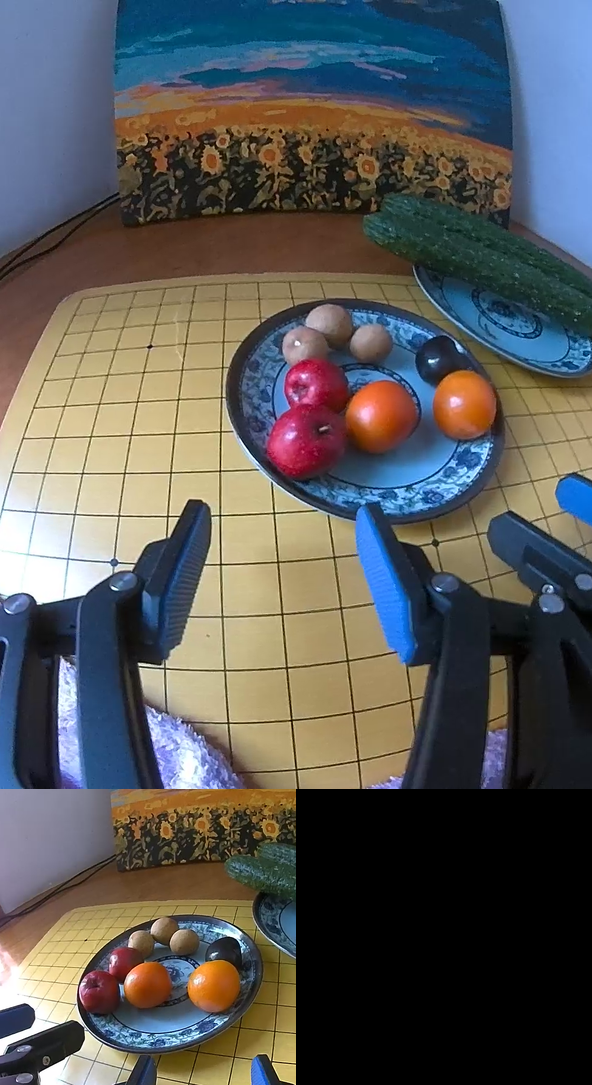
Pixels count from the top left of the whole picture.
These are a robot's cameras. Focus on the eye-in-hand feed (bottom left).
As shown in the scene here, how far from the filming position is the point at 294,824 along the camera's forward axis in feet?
1.105

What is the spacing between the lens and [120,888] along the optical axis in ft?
1.374

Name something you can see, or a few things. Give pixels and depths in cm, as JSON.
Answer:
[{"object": "blue-patterned plate", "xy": [242, 1003], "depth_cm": 15.3}, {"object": "plum", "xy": [223, 952], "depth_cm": 17.9}]

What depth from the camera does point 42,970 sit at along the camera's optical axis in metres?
0.281

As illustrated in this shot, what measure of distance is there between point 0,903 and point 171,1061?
0.559 m

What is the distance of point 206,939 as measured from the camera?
0.751ft

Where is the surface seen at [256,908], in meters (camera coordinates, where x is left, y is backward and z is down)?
(-0.101, -0.229, -0.030)

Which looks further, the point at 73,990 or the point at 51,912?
the point at 51,912

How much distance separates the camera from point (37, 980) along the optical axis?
0.883 feet

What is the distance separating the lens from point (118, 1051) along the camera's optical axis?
166 millimetres

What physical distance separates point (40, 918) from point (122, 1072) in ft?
1.155

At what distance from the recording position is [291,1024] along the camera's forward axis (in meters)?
0.142

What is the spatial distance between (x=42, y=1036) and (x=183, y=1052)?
8.8 cm

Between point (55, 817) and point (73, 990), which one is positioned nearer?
point (73, 990)

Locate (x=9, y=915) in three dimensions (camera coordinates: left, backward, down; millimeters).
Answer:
(320, -530, -65)

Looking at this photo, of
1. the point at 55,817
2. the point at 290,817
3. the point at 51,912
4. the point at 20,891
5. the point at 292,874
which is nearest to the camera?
the point at 292,874

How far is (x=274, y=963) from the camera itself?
0.191 m

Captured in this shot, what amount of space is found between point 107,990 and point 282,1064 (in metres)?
0.125
